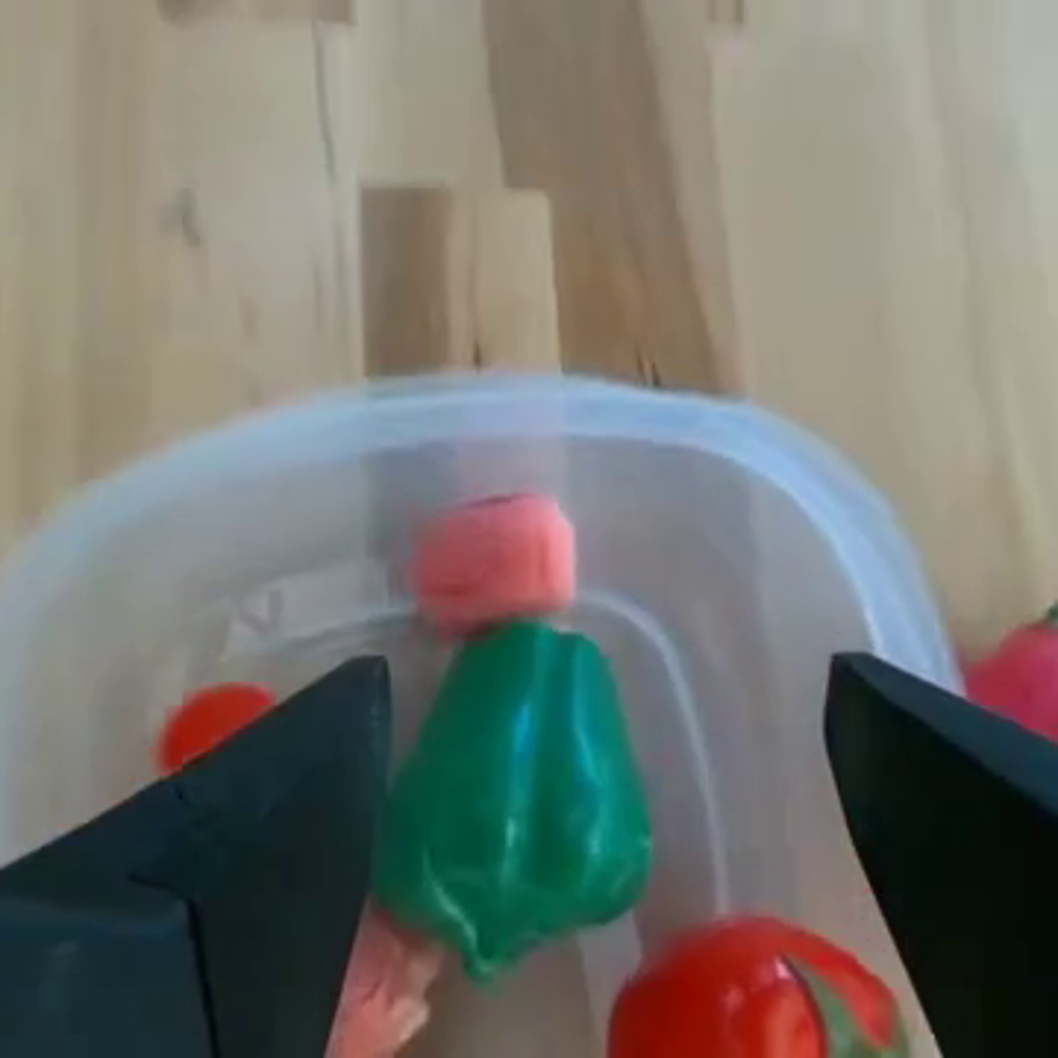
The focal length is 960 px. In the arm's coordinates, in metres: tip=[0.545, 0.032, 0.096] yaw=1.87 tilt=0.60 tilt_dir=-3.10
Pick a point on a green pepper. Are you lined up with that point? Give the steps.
Green pepper: pixel (512, 777)
Where the gripper would land if lowered vertically: (535, 711)
Error right in the image ≈ -0.003 m
Error up in the image ≈ -0.011 m
Image right, in the arm's axes = (cos(yaw), sin(yaw)) = (cos(1.87), sin(1.87)) = (-0.295, 0.956)
Image up, in the arm's axes = (-sin(yaw), cos(yaw)) = (-0.956, -0.295)
Move = error right * image right + error up * image up = -0.003 * (-0.295, 0.956) + (-0.011) * (-0.956, -0.295) = (0.011, 0.000) m
New position = tip + move = (0.545, 0.032) + (0.011, 0.000) = (0.556, 0.032) m
Distance to move = sqrt(0.011^2 + 0.000^2) = 0.011 m
Lined up (within 0.02 m)? 0.011 < 0.02, so yes
